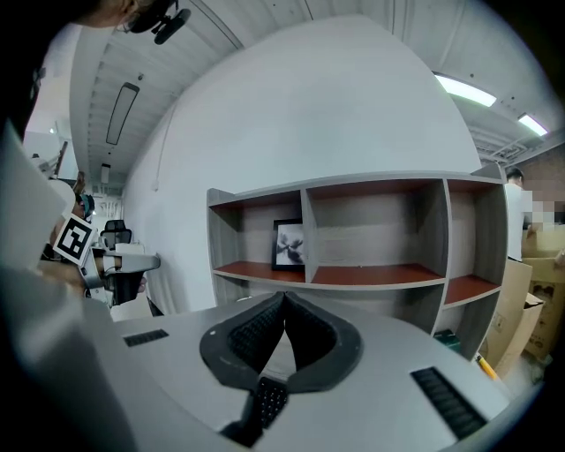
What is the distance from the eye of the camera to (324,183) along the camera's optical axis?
267 mm

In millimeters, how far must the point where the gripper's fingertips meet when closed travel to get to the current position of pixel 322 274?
249

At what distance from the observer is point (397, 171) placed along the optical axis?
0.301 meters

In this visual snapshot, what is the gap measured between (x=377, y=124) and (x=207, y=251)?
0.851 meters

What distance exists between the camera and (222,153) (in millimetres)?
561

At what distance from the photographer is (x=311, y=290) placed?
396 millimetres

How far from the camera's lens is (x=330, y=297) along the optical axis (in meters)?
0.372

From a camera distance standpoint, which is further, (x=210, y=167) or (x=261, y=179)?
(x=210, y=167)

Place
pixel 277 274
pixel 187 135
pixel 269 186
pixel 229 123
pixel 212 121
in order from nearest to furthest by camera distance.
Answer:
1. pixel 277 274
2. pixel 269 186
3. pixel 229 123
4. pixel 212 121
5. pixel 187 135

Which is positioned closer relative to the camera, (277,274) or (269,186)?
(277,274)

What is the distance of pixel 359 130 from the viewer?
339 mm

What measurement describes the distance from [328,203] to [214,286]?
17.59 inches

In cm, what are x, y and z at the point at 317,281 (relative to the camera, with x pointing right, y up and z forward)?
(7.6, -12.6, 28.1)

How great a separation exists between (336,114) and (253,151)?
0.339 meters

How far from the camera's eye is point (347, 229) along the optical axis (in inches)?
14.14

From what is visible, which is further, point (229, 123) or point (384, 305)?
point (229, 123)

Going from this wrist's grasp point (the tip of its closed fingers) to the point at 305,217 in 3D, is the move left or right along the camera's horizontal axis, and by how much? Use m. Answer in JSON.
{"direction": "right", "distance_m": 0.054}

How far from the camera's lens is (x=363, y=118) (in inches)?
13.03

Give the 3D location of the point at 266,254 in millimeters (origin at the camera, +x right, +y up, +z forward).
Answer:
(-61, -104, 461)

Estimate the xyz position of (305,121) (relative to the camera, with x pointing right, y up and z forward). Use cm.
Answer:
(7.8, 37.6, 40.8)

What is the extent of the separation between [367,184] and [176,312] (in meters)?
1.408

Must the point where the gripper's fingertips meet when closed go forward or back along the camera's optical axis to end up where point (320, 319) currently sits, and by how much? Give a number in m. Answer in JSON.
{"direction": "back", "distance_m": 0.043}

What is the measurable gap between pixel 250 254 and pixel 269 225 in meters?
0.138

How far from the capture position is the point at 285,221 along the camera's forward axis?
0.410 m

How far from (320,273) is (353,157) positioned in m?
0.350

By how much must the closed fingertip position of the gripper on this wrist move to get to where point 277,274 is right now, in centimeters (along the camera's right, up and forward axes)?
(-0.9, -7.8, 23.7)

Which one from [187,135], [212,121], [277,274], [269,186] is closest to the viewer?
[277,274]
